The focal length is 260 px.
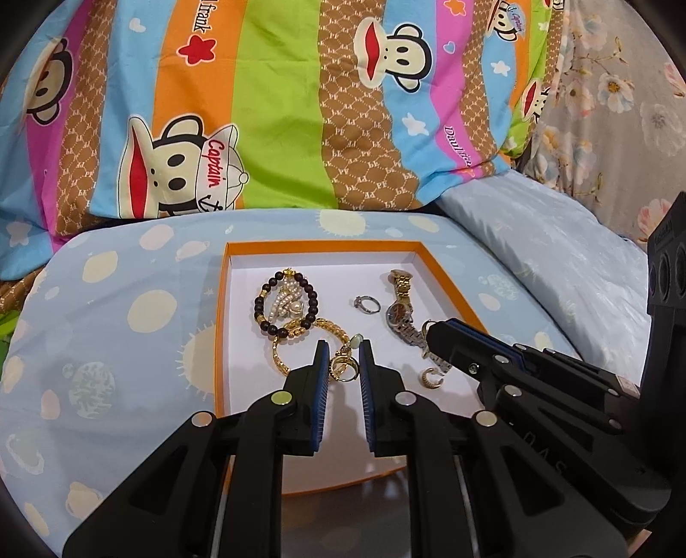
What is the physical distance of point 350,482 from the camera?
0.104 metres

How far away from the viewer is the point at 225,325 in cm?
18.5

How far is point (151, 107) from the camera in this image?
0.812 ft

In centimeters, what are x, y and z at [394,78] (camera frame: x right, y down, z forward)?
(10.8, -41.7, 42.7)

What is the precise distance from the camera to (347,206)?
39.9 cm

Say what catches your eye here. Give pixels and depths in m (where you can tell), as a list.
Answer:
- silver ring (368,304)
- striped monkey-print duvet (300,107): 0.358 m
- pale blue pillow (558,258): 0.343 m
- floral cloth (622,86)
- gold chain bracelet (330,329)
- small gold hoop (431,378)

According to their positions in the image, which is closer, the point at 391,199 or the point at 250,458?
the point at 250,458

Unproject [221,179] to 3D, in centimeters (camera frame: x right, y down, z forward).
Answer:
(-17.8, -14.6, 34.1)

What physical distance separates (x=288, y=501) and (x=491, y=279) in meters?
0.335

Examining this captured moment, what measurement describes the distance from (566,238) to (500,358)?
0.552m

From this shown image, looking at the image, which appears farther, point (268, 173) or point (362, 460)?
point (268, 173)

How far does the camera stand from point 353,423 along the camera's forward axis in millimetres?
156

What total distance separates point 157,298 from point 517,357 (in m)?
0.271

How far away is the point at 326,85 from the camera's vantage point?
1.224 ft

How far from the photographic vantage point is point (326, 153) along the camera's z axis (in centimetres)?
40.3

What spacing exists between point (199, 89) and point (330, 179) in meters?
0.267

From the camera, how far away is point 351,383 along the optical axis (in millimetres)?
179
